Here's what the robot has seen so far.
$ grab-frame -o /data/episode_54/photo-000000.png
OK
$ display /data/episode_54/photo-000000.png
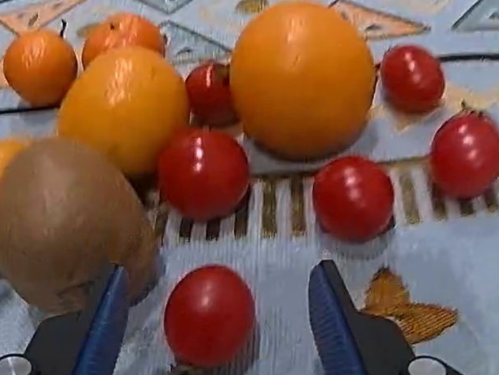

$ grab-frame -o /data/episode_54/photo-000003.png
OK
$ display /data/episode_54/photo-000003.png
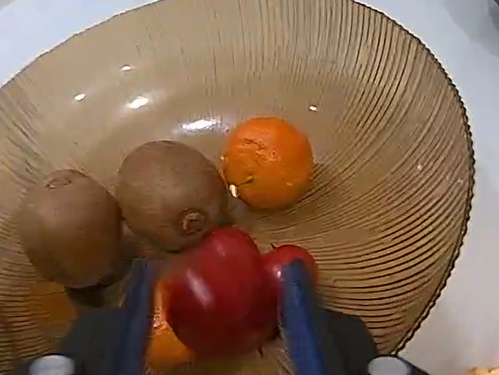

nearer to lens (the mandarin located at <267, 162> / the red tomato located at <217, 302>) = the red tomato
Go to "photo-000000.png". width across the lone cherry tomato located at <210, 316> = 1.1 in
